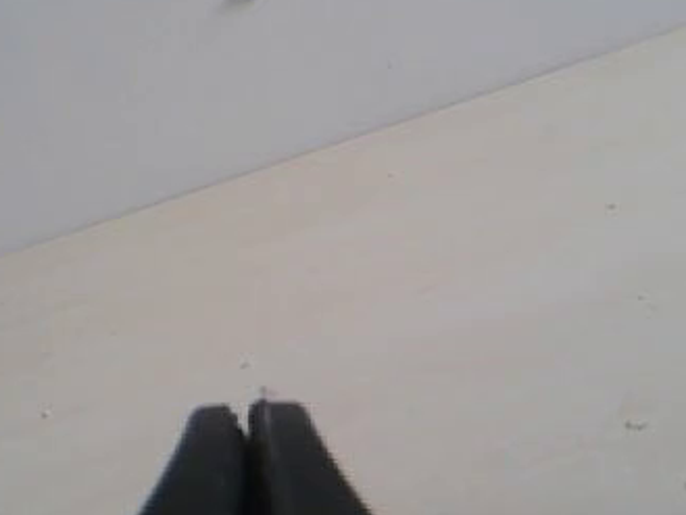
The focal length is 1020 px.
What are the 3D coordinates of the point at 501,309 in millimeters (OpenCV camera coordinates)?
(76, 25, 510)

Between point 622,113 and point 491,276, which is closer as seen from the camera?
point 491,276

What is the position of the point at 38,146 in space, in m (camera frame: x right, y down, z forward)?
(-0.197, -0.071, 0.646)

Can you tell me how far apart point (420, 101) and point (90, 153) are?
231mm

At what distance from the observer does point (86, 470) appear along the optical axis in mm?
464

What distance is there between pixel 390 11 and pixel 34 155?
25.3cm

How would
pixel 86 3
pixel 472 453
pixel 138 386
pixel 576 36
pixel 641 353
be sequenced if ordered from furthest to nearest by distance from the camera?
1. pixel 576 36
2. pixel 86 3
3. pixel 138 386
4. pixel 641 353
5. pixel 472 453

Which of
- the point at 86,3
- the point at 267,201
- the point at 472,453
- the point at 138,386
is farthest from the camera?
the point at 267,201

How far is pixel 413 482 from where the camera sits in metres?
0.419

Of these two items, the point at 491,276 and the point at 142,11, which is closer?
the point at 491,276

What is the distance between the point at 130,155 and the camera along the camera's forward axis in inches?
26.35

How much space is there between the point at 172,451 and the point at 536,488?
0.161 m

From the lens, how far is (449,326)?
50.7cm

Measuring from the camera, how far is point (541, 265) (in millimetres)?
536

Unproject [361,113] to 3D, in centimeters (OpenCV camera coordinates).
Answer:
(1.3, -9.9, 70.9)

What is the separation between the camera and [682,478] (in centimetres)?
39.6

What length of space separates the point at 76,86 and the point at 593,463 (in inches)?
15.45

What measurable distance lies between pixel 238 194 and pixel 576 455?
13.07 inches

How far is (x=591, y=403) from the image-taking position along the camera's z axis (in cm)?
44.0

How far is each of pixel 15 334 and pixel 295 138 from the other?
0.235m

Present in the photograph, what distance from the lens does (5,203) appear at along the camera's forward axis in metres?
0.657

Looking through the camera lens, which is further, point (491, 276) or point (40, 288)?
point (40, 288)

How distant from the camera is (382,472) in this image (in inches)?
16.80
